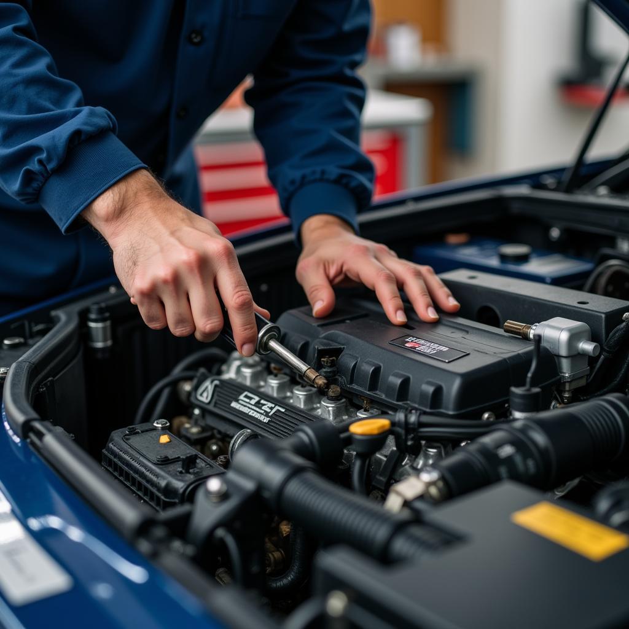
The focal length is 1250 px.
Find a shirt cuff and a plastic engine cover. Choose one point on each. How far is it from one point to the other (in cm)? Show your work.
Shirt cuff: at (85, 177), depth ≈ 146.9 cm
Plastic engine cover: at (417, 359), depth ≈ 141.0 cm
Difference in the image plane ≈ 43.7 cm
Depth difference = 146.9 - 141.0 = 5.9 cm
Distance = √(difference in the image plane² + depth difference²) = √(43.7² + 5.9²) = 44.1 cm
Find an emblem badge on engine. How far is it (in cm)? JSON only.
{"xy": [428, 348], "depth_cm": 144.0}
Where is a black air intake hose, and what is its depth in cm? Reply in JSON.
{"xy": [332, 505], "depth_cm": 113.6}
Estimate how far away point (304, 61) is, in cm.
198.3
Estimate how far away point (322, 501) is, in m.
1.144
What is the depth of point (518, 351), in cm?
140.9
